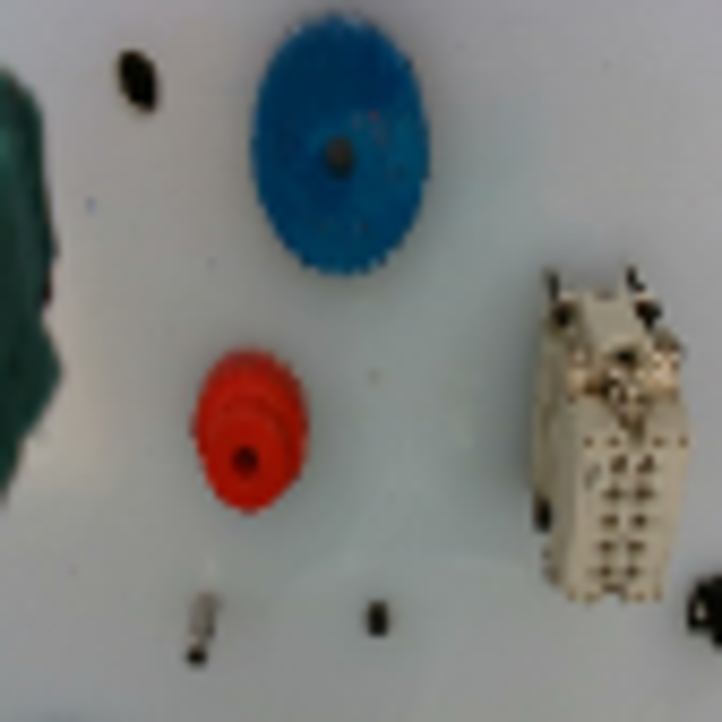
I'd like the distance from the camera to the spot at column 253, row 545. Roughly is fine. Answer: ~0.32 meters
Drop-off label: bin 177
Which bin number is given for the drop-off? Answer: The drop-off is bin 177.
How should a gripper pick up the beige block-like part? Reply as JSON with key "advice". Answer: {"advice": "Grip it gently by its long, flat sides and avoid the metal parts at its end."}
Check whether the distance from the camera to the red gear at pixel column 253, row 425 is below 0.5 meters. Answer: Yep
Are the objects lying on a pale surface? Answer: Yes, a pale surface.
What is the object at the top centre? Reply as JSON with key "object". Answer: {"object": "blue round gear-like disc"}
